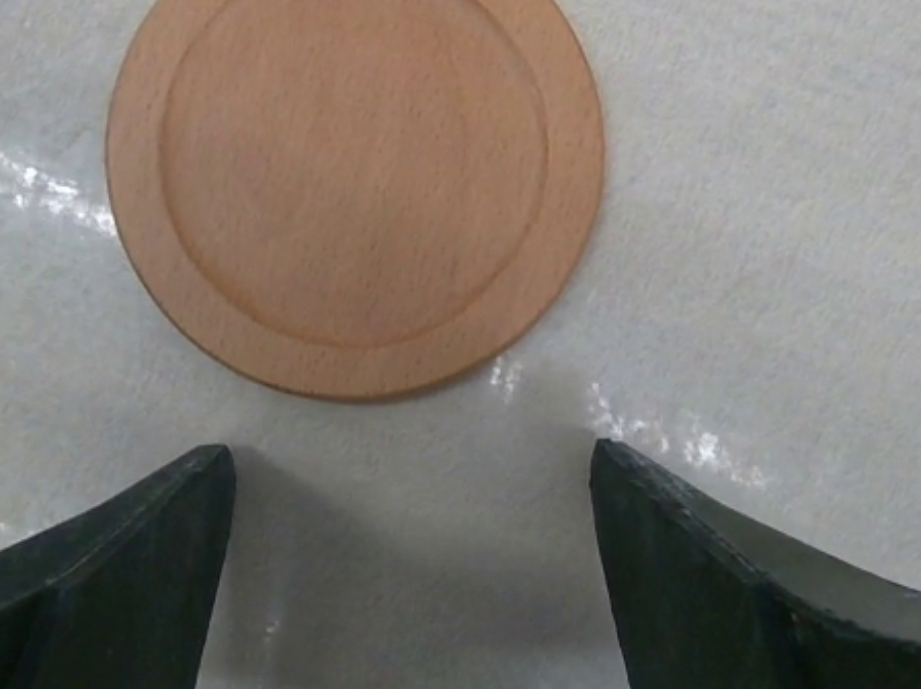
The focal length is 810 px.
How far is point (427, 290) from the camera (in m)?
0.148
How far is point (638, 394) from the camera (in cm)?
15.4
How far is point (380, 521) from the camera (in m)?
0.154
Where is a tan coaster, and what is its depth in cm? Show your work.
Pixel: (353, 136)
Endpoints: (132, 261), (574, 40)
Size in the image = sqrt((574 - 132)**2 + (261 - 40)**2) = 494 px
Actual size ~ 9.1 cm
Distance from the camera = focal length * actual size / size in the image = 810 * 9.1 / 494 = 14.9 cm
